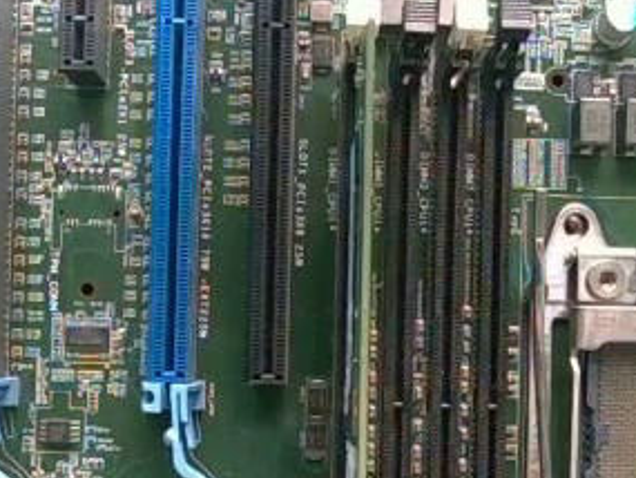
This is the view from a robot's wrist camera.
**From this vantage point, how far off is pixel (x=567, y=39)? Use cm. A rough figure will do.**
Around 20 cm.

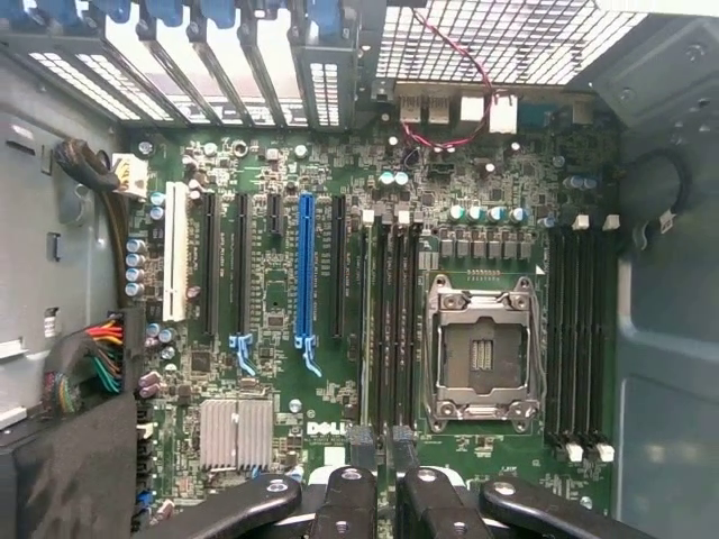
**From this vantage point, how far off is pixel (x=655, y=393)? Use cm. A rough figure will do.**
Around 26 cm.

